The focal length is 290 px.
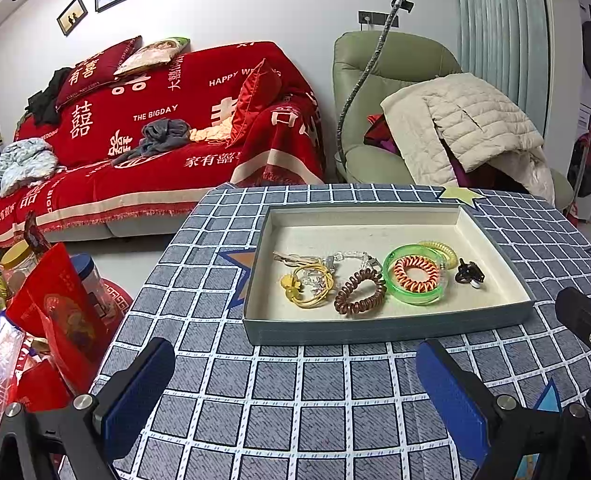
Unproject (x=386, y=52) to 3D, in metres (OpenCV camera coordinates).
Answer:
(0.432, -0.911, 1.140)

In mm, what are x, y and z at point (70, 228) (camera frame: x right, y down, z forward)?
(-1197, -80, 1211)

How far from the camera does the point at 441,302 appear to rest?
27.2 centimetres

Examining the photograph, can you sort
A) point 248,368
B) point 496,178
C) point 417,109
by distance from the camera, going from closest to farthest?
point 248,368
point 496,178
point 417,109

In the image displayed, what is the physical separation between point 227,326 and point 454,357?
0.216 m

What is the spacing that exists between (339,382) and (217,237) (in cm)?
27.1

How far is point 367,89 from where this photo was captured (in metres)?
1.172

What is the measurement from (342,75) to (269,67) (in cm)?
33.9

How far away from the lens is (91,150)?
4.948ft

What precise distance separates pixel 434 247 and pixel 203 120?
4.757 feet

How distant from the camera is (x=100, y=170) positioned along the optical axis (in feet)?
3.877

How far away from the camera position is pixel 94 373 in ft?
1.156

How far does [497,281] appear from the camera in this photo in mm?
287

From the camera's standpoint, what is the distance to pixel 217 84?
142.4cm

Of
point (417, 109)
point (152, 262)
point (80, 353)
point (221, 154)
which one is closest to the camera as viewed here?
point (80, 353)

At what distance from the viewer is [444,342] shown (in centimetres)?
23.1

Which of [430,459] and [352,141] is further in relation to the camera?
[352,141]

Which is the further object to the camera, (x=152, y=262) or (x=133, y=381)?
(x=152, y=262)

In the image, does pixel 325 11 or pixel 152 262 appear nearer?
pixel 152 262

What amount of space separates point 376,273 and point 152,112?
1.690 meters

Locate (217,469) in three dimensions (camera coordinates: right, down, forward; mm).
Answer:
(-55, 159, 150)

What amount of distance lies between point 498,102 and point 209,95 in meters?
1.396

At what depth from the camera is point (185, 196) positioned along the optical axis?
1077 millimetres
